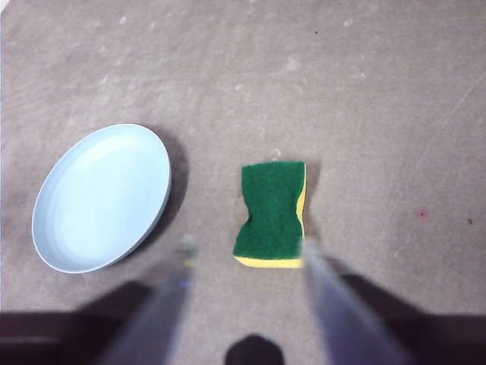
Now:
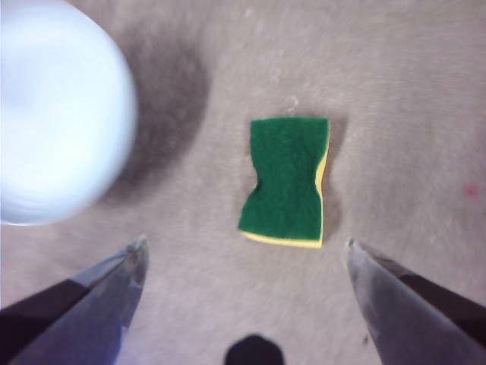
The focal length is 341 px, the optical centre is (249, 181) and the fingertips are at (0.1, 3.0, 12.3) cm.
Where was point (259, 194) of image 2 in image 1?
[250, 224]
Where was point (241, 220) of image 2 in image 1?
[236, 247]
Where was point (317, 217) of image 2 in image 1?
[299, 239]
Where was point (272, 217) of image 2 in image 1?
[261, 241]
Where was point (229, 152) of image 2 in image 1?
[224, 195]
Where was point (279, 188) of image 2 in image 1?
[267, 218]
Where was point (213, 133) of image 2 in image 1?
[210, 181]
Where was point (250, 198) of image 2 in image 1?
[242, 228]
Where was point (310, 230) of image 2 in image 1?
[294, 249]
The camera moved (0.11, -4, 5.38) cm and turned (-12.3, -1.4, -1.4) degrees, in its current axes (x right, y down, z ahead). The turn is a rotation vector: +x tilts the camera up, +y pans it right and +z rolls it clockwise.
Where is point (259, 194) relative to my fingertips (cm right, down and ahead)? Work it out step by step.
In image 1: (250, 224)
Lens distortion: small
With the camera's turn undone = (250, 224) rotated by (12.3, 1.4, 1.4) degrees = (258, 151)
Parallax in y = 151 - 194 = -43 px
Pixels from centre = 151 - 181 = -30 px
Depth = (focal length * move down - pixels from centre * move ahead) / parallax = (341 * (-4) - (-30) * 5.38) / (-43) = (-1364 - (-161.4)) / (-43) = -1202.6 / (-43) = 28.0 cm
Right of the camera = (x - centre x) * depth / focal length = (259 - 249) * 28.0 / 341 = 0.8 cm
Down from the camera = (y - centre y) * depth / focal length = (194 - 181) * 28.0 / 341 = 1.1 cm
From the fingertips = (right, down, depth) - fingertips = (0.8, 1.1, 28.0) - (0.1, 3.0, 12.3) = (0.7, -1.9, 15.7) cm
Between the fingers? no
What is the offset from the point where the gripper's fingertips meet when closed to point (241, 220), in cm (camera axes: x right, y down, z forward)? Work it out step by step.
In image 1: (236, 247)
Lens distortion: small
With the camera's turn undone = (236, 247) rotated by (12.3, 1.4, 1.4) degrees = (244, 173)
Parallax in y = 173 - 220 = -47 px
Pixels from centre = 173 - 181 = -8 px
Depth = (focal length * move down - pixels from centre * move ahead) / parallax = (341 * (-4) - (-8) * 5.38) / (-47) = (-1364 - (-43.04)) / (-47) = -1320.96 / (-47) = 28.1 cm
Right of the camera = (x - centre x) * depth / focal length = (241 - 249) * 28.1 / 341 = -0.7 cm
Down from the camera = (y - centre y) * depth / focal length = (220 - 181) * 28.1 / 341 = 3.2 cm
From the fingertips = (right, down, depth) - fingertips = (-0.7, 3.2, 28.1) - (0.1, 3.0, 12.3) = (-0.8, 0.2, 15.8) cm
Between the fingers? no
